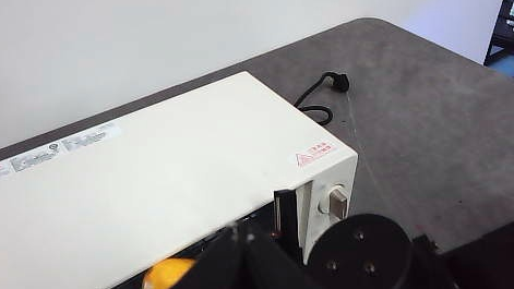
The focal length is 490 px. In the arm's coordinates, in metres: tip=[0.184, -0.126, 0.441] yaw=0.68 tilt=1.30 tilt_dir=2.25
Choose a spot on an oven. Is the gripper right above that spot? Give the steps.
Oven: pixel (147, 193)
Spot straight below the gripper: below the image
Offset right in the image ≈ -0.092 m
Offset up in the image ≈ 0.263 m
Image right, in the arm's axes = (cos(yaw), sin(yaw)) = (cos(0.68), sin(0.68)) = (0.778, 0.629)
Image up, in the arm's axes = (-sin(yaw), cos(yaw)) = (-0.629, 0.778)
Move = offset right × image right + offset up × image up = -0.092 × (0.778, 0.629) + 0.263 × (-0.629, 0.778) = (-0.237, 0.147) m
New position = tip + move = (0.184, -0.126) + (-0.237, 0.147) = (-0.053, 0.021) m
Distance to move = √((-0.237)² + 0.147²) = 0.279 m
Lined up (within 0.02 m)? 0.279 ≥ 0.02, so no
